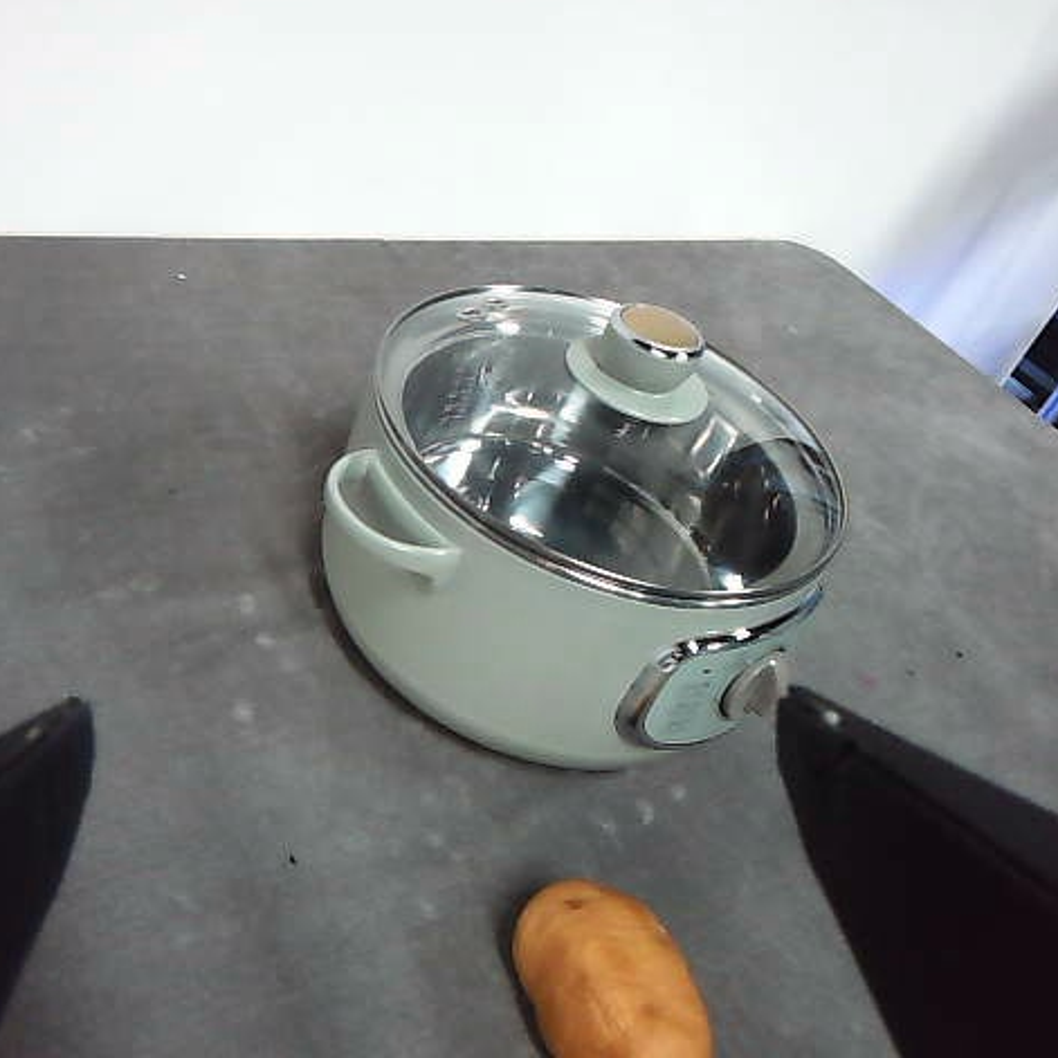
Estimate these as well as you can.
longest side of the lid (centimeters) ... 23.6
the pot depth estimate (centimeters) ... 59.0
